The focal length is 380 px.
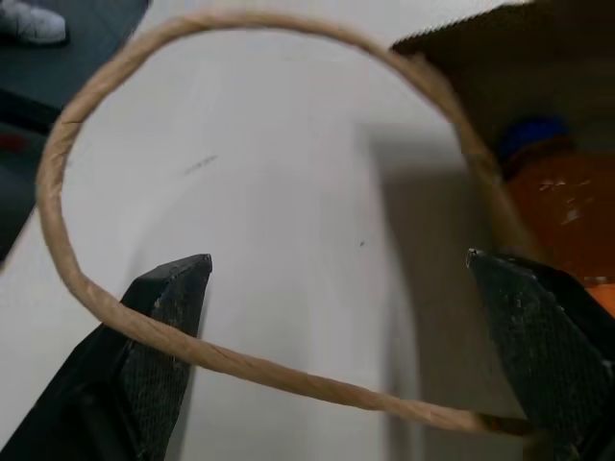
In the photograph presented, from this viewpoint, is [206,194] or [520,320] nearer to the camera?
[520,320]

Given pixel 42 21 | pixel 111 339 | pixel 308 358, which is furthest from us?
pixel 42 21

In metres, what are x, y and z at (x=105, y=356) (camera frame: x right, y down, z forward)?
(-0.032, 0.021, 0.061)

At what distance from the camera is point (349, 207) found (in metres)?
0.163

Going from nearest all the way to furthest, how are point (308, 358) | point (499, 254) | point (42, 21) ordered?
point (499, 254)
point (308, 358)
point (42, 21)

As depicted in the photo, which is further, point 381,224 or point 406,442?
point 381,224

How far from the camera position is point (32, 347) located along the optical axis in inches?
4.16

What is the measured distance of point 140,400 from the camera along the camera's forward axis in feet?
0.206

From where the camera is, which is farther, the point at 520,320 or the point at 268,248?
the point at 268,248

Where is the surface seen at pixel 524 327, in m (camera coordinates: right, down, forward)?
(0.046, 0.020, 0.078)

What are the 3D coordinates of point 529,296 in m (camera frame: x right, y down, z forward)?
(0.046, 0.014, 0.076)

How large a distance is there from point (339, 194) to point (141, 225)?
3.17 inches

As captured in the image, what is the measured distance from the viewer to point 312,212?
0.510 feet

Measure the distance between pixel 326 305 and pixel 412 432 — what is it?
50 mm

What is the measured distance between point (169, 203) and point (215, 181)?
0.020 meters

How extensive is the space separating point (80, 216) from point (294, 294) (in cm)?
7.4

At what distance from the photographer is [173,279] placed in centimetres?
7.8

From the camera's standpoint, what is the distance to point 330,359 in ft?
0.422

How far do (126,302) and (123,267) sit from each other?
0.174ft

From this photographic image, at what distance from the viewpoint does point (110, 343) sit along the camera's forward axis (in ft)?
0.205

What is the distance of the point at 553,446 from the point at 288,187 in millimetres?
118

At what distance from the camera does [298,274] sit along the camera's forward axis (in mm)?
140

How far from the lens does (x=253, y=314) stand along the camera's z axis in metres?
0.126
